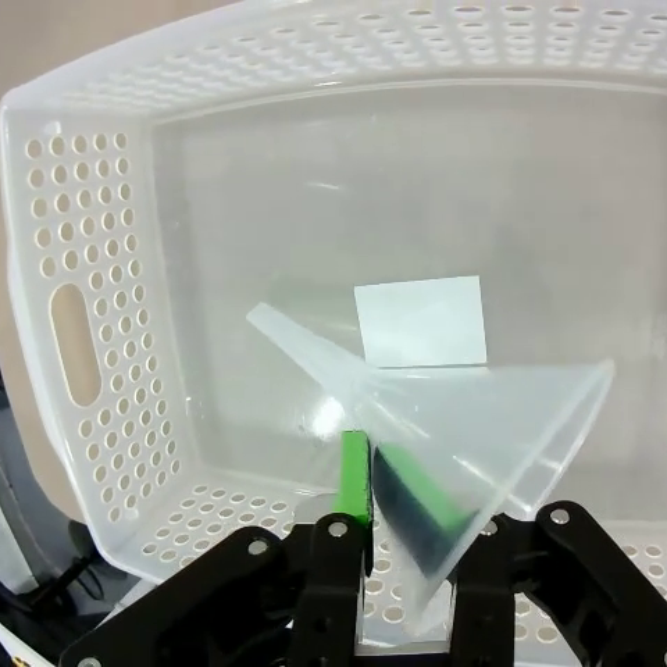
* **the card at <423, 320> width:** 3.4 cm
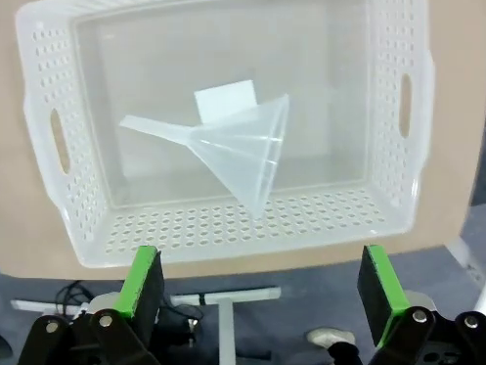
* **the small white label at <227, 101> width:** 2.7 cm
